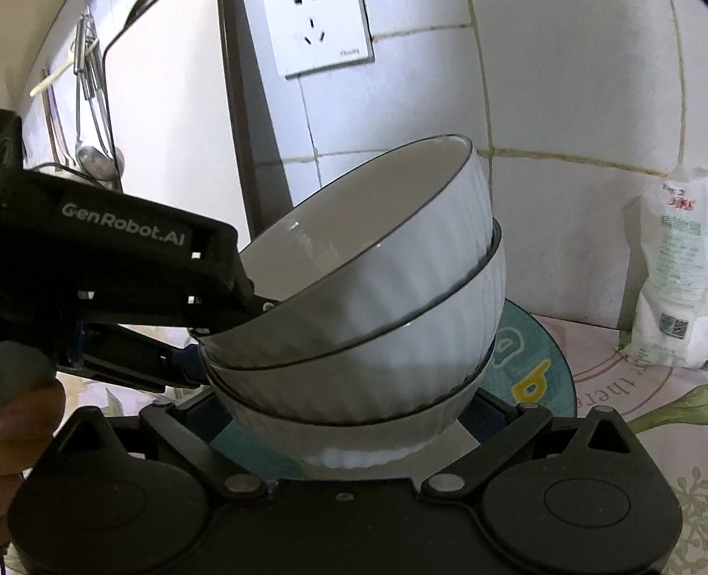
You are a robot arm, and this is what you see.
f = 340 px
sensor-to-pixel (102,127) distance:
14.9 inches
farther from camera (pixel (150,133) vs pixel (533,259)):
Pixel (150,133)
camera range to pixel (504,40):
6.7 inches
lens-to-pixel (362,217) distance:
6.3 inches
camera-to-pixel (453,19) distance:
7.0 inches
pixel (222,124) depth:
10.7 inches
